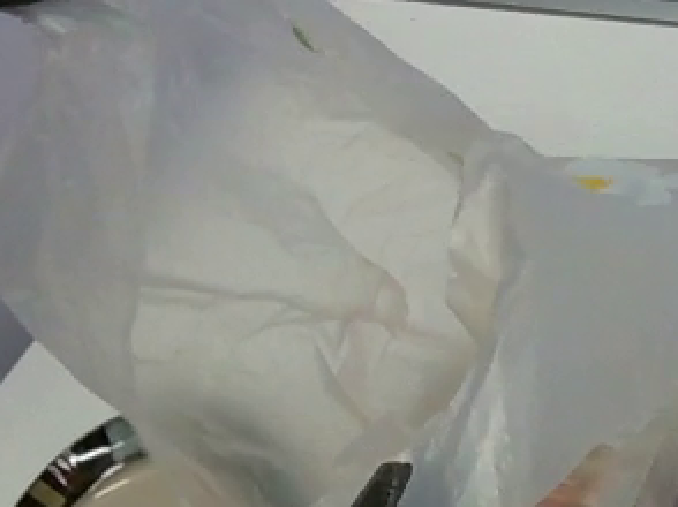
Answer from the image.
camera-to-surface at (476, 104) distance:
69.2 centimetres.
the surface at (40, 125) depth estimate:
29.3 centimetres.
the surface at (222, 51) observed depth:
28.4 centimetres.
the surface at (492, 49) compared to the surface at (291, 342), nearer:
The surface at (291, 342).
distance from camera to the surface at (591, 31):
68.8 centimetres.
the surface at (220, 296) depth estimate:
26.6 centimetres.
